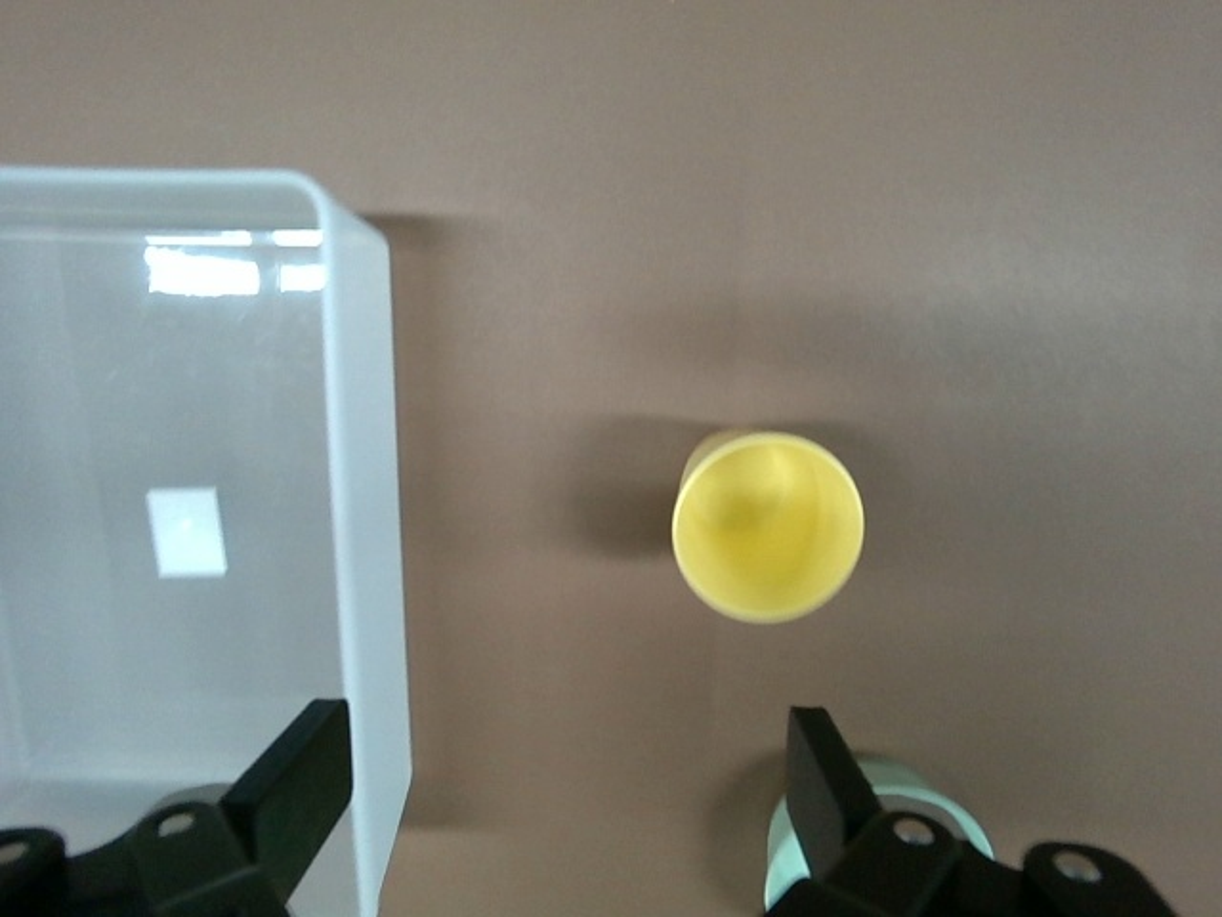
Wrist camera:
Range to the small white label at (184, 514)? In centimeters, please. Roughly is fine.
That's 38 cm.
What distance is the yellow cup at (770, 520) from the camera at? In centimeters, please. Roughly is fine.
The depth is 38 cm.
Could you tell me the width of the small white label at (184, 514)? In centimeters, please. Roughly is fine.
I'd say 4 cm.
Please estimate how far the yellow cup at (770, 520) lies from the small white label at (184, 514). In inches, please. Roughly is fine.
About 12 in apart.
